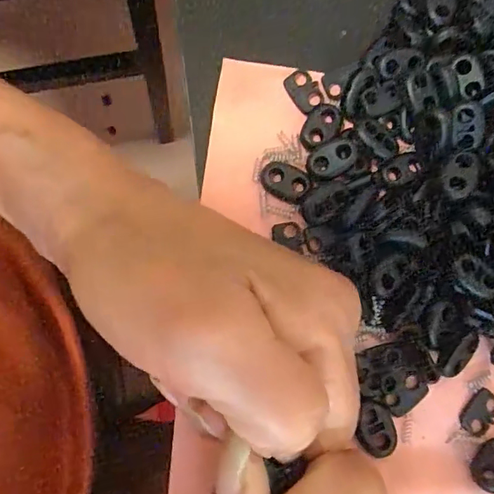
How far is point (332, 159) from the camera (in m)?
0.199
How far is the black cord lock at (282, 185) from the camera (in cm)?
20.2
